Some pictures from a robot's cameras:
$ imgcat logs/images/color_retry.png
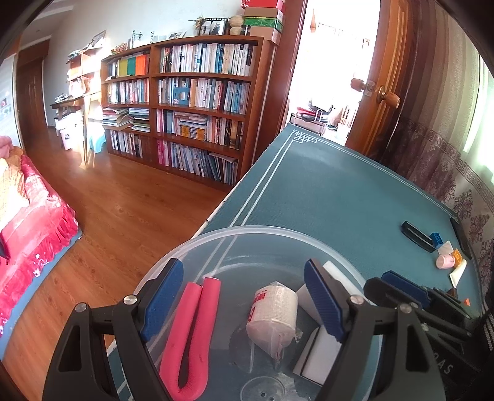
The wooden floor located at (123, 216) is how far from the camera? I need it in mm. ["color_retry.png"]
1075
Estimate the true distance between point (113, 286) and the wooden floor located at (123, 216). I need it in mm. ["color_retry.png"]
510
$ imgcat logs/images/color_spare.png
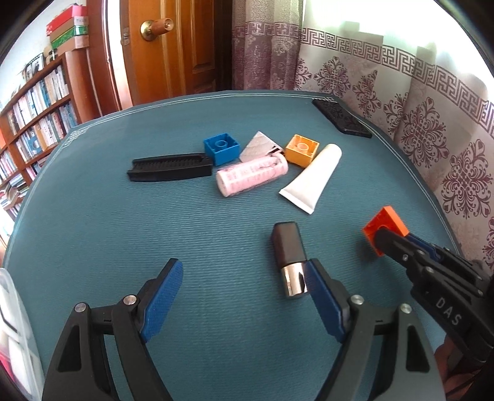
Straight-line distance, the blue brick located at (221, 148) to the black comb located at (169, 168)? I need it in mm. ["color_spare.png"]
61
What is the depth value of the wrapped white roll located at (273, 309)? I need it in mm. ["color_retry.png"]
124
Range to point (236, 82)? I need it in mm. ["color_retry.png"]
949
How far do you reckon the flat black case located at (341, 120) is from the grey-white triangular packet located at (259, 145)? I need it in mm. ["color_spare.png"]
226
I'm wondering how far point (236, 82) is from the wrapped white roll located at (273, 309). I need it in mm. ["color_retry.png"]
1177
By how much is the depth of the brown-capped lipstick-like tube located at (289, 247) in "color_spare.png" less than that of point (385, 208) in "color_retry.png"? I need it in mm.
174
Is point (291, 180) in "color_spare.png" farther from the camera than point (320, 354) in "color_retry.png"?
Yes
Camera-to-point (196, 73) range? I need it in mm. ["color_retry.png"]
949
